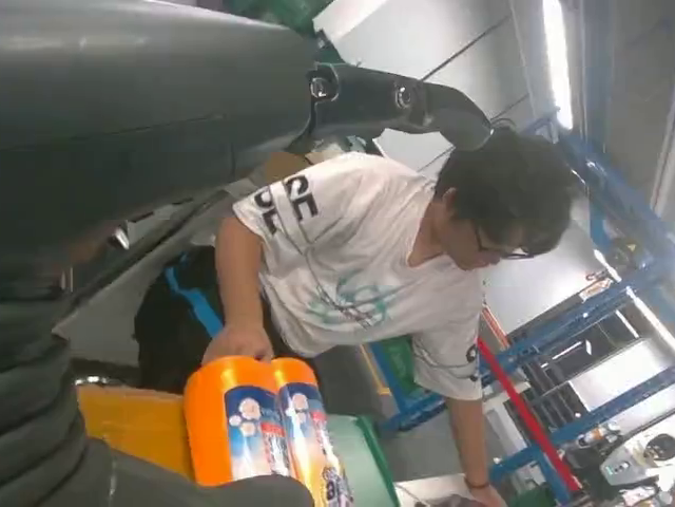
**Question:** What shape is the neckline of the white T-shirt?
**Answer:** The neckline is V-shaped.

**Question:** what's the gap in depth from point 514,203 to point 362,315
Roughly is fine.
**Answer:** 24 cm

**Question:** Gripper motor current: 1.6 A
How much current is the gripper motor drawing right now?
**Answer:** The gripper motor is drawing 1.6 A.

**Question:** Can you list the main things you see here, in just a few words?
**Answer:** Person, orange containers, bins, blue metal frames, robot parts

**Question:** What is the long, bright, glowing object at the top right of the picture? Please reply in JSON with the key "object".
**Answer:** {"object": "ceiling light"}

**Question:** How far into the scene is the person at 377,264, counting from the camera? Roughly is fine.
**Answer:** 80 cm

